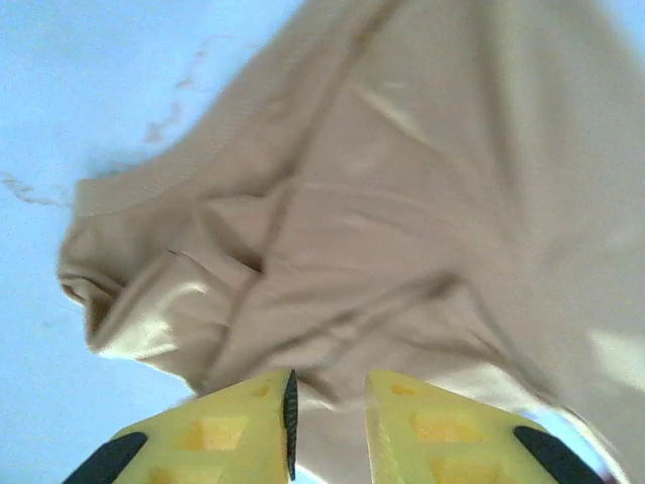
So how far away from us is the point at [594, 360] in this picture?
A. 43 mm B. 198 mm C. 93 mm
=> B
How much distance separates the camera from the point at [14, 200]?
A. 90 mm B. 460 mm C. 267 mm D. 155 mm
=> D
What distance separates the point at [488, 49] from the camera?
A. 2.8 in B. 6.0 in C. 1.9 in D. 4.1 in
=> B
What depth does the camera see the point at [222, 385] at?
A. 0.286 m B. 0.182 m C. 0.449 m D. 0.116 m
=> B
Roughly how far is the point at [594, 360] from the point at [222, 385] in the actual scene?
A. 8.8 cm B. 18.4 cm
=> B
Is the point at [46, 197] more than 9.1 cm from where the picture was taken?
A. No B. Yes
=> B
